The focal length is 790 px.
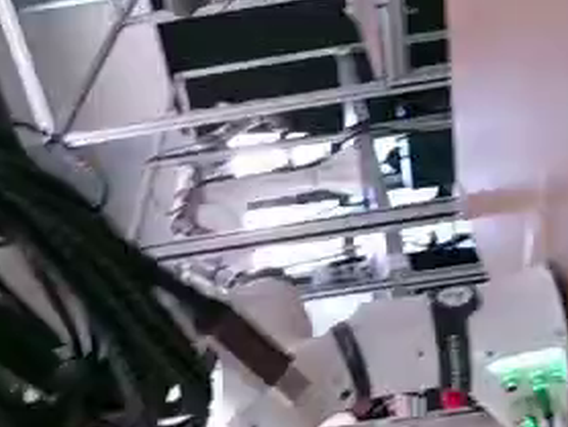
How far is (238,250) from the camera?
5.450ft

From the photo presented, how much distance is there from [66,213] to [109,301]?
4.3 centimetres

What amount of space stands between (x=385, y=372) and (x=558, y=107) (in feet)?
1.111

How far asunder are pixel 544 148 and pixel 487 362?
9.83 inches

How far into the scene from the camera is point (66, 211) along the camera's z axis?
350 millimetres

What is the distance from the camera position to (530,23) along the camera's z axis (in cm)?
88.5

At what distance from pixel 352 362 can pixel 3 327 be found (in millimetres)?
573

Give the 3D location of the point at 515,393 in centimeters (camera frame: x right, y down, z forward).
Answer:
(25.4, 19.7, 84.5)

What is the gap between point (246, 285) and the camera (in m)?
0.872

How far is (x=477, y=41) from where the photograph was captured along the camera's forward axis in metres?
1.176

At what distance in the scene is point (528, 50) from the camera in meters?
0.909

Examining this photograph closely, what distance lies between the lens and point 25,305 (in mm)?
355

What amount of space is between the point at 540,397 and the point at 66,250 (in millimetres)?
644

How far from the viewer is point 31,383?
1.160 ft

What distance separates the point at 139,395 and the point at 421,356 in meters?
0.561

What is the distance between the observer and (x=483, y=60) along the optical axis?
1.160 metres

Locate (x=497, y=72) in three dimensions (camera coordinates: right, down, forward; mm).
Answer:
(288, -188, 1078)

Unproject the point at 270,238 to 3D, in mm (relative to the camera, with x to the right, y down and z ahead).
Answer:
(-27, 53, 1644)
